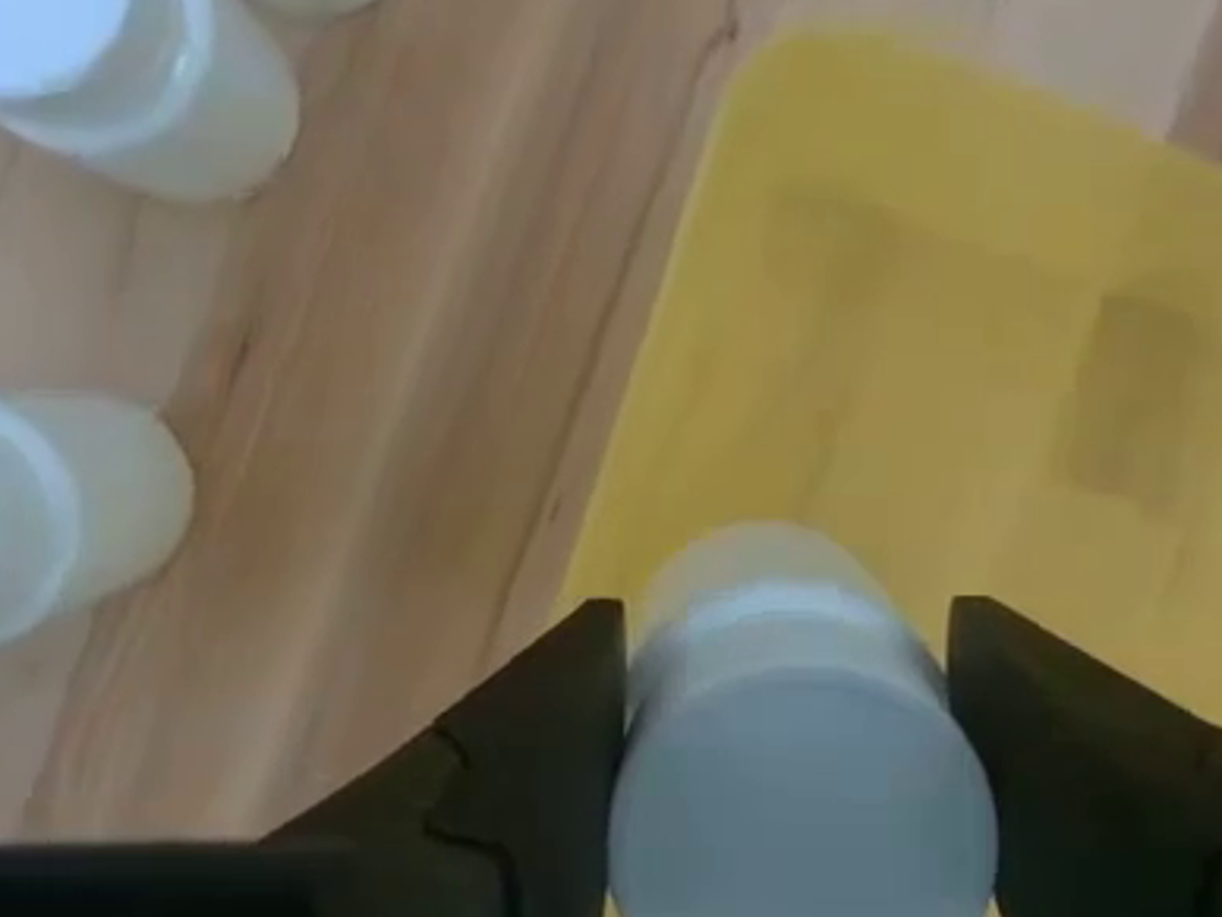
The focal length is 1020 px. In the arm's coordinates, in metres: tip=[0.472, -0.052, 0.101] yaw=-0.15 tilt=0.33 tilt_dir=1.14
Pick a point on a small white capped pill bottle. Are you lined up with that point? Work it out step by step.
Small white capped pill bottle: at (801, 773)
Where the gripper would land: (791, 636)
Error right in the picture ≈ -0.004 m
Error up in the picture ≈ -0.007 m
Picture right, in the arm's axes = (cos(yaw), sin(yaw)) = (cos(-0.15), sin(-0.15)) = (0.989, -0.149)
Picture up, in the arm's axes = (-sin(yaw), cos(yaw)) = (0.149, 0.989)
Move = error right * picture right + error up * picture up = -0.004 * (0.989, -0.149) + (-0.007) * (0.149, 0.989) = (-0.005, -0.006) m
New position = tip + move = (0.472, -0.052) + (-0.005, -0.006) = (0.467, -0.058) m
Length of the move = sqrt((-0.005)^2 + (-0.006)^2) = 0.008 m
Lined up (within 0.02 m)? 0.008 < 0.02, so yes
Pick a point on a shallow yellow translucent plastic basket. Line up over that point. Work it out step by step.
Shallow yellow translucent plastic basket: at (1192, 430)
Where the gripper would land: (791, 636)
Error right in the picture ≈ 0.112 m
Error up in the picture ≈ 0.021 m
Picture right, in the arm's axes = (cos(yaw), sin(yaw)) = (cos(-0.15), sin(-0.15)) = (0.989, -0.149)
Picture up, in the arm's axes = (-sin(yaw), cos(yaw)) = (0.149, 0.989)
Move = error right * picture right + error up * picture up = 0.112 * (0.989, -0.149) + 0.021 * (0.149, 0.989) = (0.114, 0.004) m
New position = tip + move = (0.472, -0.052) + (0.114, 0.004) = (0.586, -0.048) m
Length of the move = sqrt(0.114^2 + 0.004^2) = 0.114 m
Lined up already (within 0.02 m)? 0.114 >= 0.02, so no
